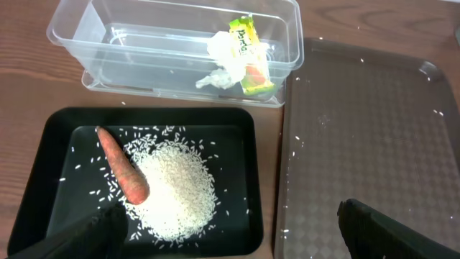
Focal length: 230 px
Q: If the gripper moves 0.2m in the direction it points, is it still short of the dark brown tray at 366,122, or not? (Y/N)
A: Y.
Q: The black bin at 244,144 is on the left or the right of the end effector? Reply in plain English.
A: Right for the black bin at 244,144.
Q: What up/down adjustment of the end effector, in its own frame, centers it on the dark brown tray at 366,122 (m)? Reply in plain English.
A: In the tool frame, the vertical correction needed to align with the dark brown tray at 366,122 is 0.086m down.
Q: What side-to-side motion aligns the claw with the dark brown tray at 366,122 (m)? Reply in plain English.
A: Roughly 0.225m to the right for the dark brown tray at 366,122.
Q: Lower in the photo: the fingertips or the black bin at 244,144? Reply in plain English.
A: The fingertips are lower in the photo.
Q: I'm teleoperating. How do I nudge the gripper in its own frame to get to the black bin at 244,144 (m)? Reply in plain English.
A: Using the gripper's own axes, the move from the fingertips to the black bin at 244,144 is 0.020m to the right, 0.100m down and 0.234m forward.
